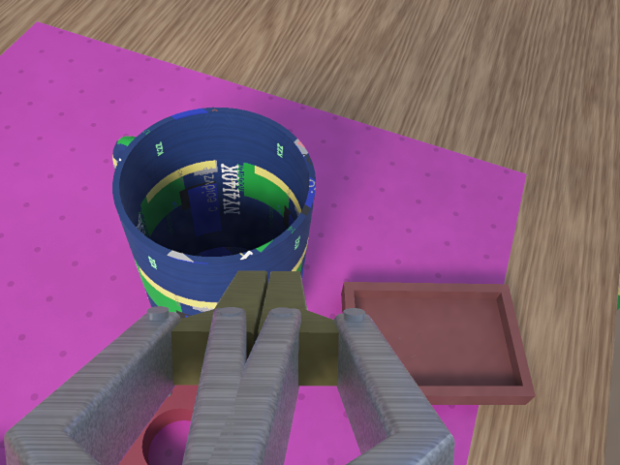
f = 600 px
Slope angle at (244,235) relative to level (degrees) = 89
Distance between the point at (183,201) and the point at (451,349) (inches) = 7
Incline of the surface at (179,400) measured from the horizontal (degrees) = 0
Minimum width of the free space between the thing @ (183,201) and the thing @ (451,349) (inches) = 1
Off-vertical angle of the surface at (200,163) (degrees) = 1
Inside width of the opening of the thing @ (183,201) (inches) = 3
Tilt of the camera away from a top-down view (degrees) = 35
